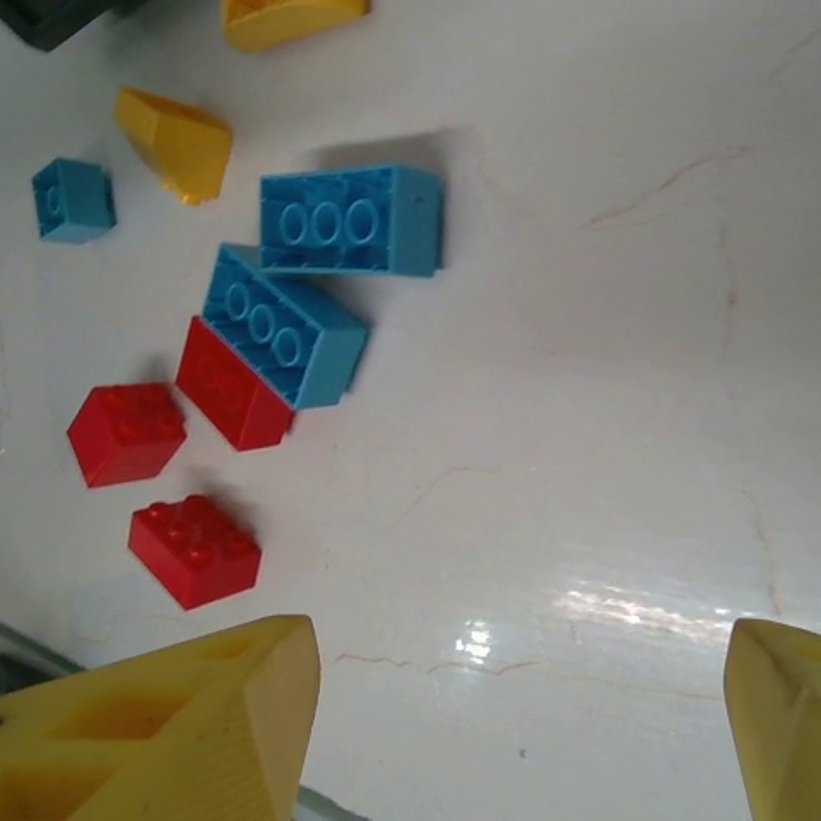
[request] In the camera view, which side of the small blue brick seen at (74, 192), right or left, faces away from the gripper?
[A] left [B] right
[reply] [A] left
[request] Which side of the photo is the red lego seen at (127, 431) not on, left or right?
[A] left [B] right
[reply] [B] right
[request] To get the red lego seen at (127, 431) more centred, should the arm rotate the camera a bit left?
[A] no [B] yes
[reply] [B] yes
